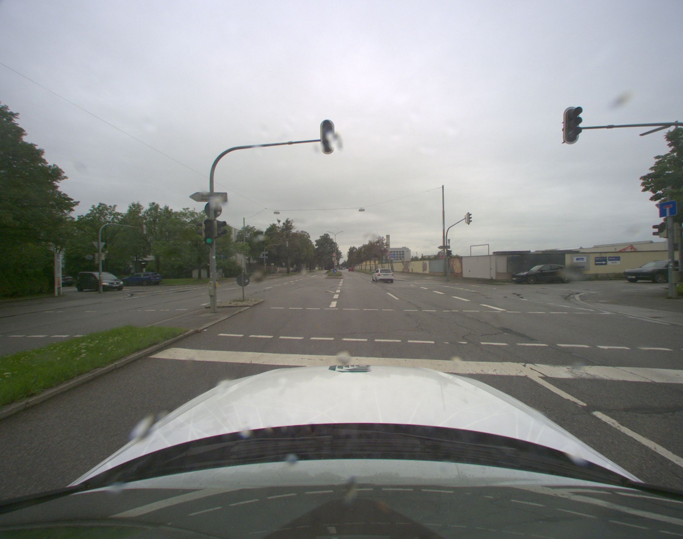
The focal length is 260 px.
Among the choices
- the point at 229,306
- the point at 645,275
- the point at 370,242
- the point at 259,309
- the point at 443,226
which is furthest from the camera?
the point at 370,242

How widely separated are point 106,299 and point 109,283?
10239 mm

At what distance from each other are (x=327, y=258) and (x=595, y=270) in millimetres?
53575

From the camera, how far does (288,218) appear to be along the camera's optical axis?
61.6 m

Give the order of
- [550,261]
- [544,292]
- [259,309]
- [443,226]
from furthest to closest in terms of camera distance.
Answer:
[443,226] > [550,261] > [544,292] > [259,309]

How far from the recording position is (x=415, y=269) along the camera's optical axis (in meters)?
45.1

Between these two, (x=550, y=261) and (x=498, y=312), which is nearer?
(x=498, y=312)

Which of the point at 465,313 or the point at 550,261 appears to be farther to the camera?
the point at 550,261

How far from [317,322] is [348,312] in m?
1.86

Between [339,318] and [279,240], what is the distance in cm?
5728

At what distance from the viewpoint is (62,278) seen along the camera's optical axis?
1776 centimetres

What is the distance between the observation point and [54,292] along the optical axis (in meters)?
17.0

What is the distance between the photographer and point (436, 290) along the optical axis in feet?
54.9

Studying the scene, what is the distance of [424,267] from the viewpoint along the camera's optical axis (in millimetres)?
40326

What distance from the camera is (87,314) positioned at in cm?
1043

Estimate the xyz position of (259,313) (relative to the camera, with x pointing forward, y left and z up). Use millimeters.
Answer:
(8722, 2960, -1517)

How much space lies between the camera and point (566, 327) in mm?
6324

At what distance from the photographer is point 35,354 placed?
4.02 metres

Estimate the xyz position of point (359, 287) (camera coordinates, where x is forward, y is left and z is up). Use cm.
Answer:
(1910, -96, -145)

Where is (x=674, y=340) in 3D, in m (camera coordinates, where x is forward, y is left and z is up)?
(5.17, -6.64, -1.44)

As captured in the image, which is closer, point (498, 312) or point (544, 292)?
point (498, 312)

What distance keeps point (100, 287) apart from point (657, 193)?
3526cm

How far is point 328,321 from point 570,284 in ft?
72.4
